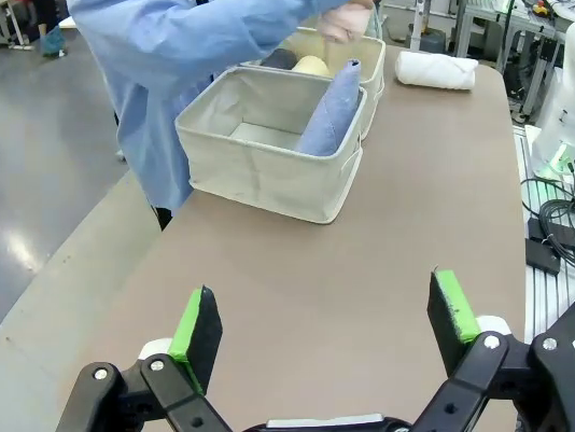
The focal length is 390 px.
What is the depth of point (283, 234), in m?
0.621
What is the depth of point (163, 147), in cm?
75.6
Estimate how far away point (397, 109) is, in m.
0.868
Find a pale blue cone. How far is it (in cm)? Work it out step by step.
Location: (332, 109)
Edge pixels: (320, 102), (353, 118)
Size in pixels = √((353 - 320)² + (118 - 102)²) = 37 px
True size ≈ 6.0 cm
Distance from the camera = focal length · true size / size in pixels = 390 · 6.0 / 37 = 63.2 cm
